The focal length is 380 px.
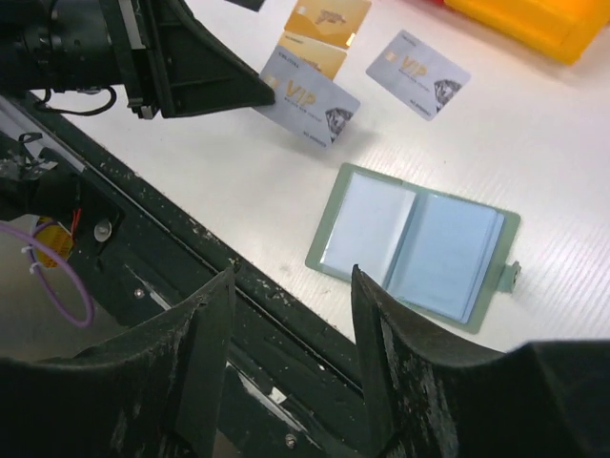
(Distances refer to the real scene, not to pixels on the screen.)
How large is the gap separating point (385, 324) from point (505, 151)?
28.2 cm

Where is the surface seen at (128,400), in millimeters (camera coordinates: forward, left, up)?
(60, 29, -28)

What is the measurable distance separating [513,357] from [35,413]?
5.6 cm

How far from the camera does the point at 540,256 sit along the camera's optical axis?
0.963ft

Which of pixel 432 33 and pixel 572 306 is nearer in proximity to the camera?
pixel 572 306

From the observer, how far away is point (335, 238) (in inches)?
13.89

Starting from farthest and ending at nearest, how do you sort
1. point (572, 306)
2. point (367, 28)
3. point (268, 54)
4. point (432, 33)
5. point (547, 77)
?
1. point (268, 54)
2. point (367, 28)
3. point (432, 33)
4. point (547, 77)
5. point (572, 306)

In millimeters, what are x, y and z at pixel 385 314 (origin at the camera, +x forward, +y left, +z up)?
(98, -20, -22)

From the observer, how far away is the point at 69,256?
49.6 cm

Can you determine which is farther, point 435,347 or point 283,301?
point 283,301

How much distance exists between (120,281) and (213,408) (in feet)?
1.307

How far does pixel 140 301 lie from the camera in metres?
0.440

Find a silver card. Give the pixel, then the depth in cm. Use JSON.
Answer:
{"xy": [306, 102], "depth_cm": 30.2}

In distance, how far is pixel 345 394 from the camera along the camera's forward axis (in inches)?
13.40

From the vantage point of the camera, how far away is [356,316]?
13.3cm

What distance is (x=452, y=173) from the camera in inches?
12.87

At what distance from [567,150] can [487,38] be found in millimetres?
122

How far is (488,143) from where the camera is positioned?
0.319 metres
